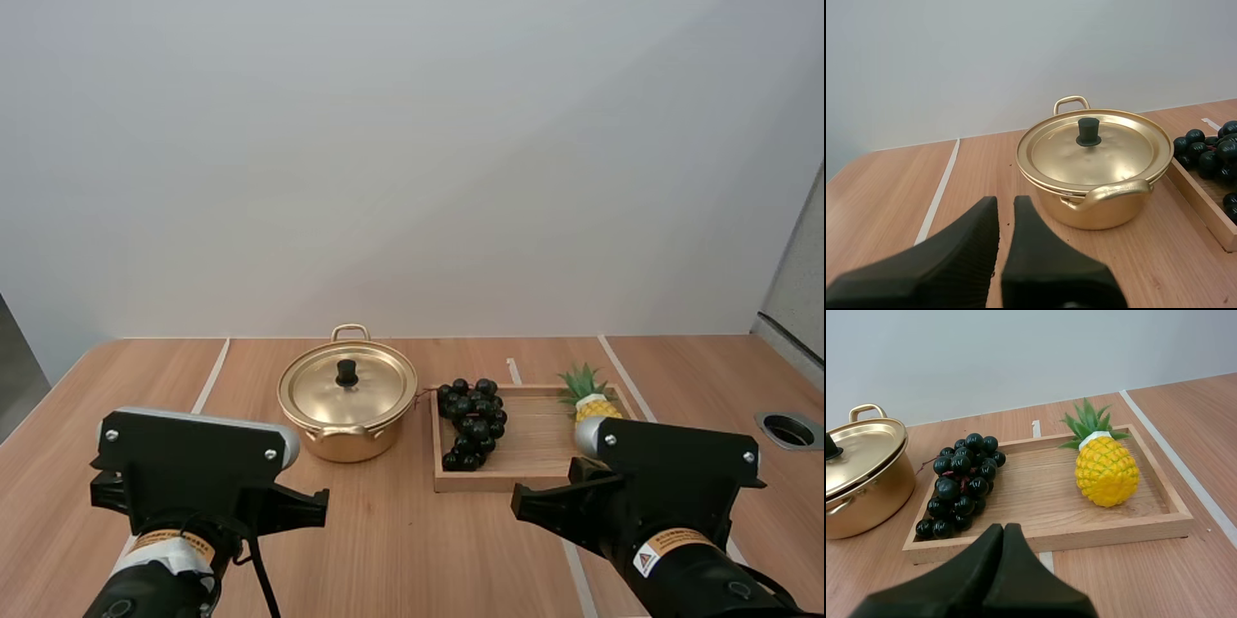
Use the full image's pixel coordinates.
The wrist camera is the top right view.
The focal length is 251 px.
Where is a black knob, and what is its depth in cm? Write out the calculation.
Location: (1089, 132)
Edges: (1088, 117), (1088, 146)
Span in the image = 146 - 117 = 29 px
Actual span ≈ 3.2 cm
Depth = focal length · actual span / span in the image = 251 · 3.2 / 29 = 27.7 cm
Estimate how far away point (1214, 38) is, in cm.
42.5
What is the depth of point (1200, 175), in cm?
30.3
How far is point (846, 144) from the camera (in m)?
0.502
